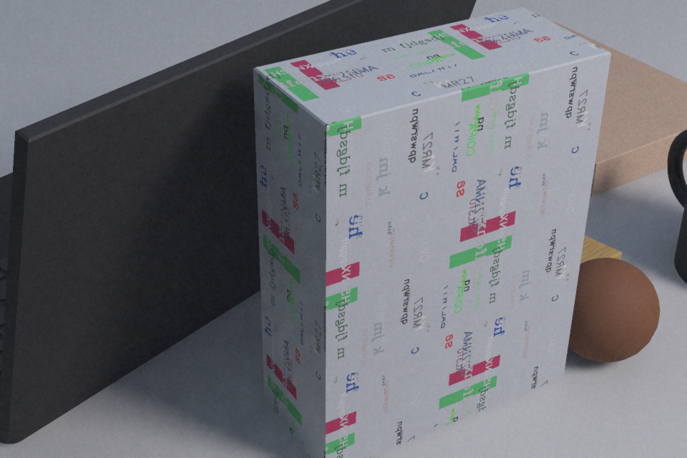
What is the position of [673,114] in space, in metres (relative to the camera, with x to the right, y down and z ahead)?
(0.240, -0.083, 0.823)

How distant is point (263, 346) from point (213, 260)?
0.060 meters

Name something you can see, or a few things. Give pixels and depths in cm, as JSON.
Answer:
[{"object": "ball", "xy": [612, 310], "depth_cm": 58.8}, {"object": "box", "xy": [421, 225], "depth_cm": 50.0}]

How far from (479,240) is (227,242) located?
0.147 metres

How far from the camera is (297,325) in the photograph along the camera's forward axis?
1.729ft

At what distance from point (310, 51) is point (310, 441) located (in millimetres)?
189

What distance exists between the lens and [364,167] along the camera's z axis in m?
0.467

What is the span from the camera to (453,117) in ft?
1.572

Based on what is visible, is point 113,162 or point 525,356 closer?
point 113,162

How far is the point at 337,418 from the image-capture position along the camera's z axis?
532 mm

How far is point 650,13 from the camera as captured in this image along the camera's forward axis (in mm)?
1060

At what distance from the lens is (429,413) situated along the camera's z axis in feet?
1.855

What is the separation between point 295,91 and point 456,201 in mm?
90

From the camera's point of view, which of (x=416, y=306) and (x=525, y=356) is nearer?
(x=416, y=306)

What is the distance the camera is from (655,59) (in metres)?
0.972

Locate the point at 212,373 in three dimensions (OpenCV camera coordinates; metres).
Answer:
(-0.070, 0.078, 0.611)

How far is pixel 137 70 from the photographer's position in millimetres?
941

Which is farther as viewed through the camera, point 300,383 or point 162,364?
point 162,364
